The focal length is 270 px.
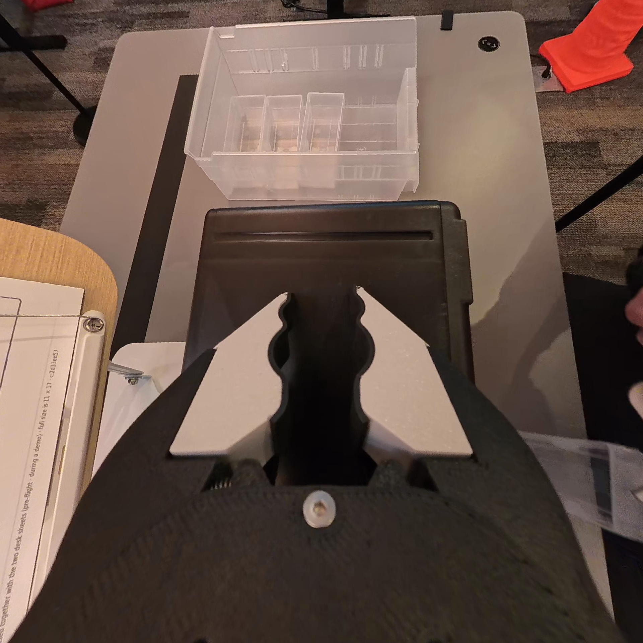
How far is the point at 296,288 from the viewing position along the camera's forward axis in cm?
15.6

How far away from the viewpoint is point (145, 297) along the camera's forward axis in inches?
15.71

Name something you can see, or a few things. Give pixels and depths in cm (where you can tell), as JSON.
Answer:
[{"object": "large clear bin", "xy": [375, 181]}, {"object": "grey table", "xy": [504, 156], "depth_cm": 40.9}, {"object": "black cabinet", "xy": [330, 257], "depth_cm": 15.9}, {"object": "orange cone", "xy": [591, 45], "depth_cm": 114.5}]

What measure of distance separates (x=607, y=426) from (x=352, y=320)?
0.388 meters

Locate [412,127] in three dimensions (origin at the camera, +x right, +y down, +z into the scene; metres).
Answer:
(0.128, -0.272, 0.379)

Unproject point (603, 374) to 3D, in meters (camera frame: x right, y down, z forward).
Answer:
(0.350, 0.065, 0.335)

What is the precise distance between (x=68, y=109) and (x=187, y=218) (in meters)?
1.801

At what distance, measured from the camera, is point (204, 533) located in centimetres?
4.6

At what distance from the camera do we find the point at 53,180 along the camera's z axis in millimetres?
1332

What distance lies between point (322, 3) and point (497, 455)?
2277mm

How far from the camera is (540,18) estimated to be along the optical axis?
1.347 meters

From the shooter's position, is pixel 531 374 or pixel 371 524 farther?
pixel 531 374

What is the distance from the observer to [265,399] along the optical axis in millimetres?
75

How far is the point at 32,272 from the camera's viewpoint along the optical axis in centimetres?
20.0

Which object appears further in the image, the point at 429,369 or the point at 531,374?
the point at 531,374

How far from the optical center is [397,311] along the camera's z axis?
0.149m

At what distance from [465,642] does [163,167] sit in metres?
0.587

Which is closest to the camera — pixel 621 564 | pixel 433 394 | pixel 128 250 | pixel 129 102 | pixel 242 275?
pixel 433 394
